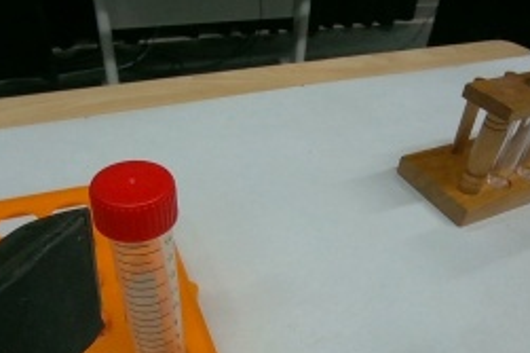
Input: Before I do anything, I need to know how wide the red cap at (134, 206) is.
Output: Approximately 0.8 inches
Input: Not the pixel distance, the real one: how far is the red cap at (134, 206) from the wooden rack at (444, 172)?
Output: Approximately 10.3 inches
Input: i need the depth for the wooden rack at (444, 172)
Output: Approximately 12.6 inches
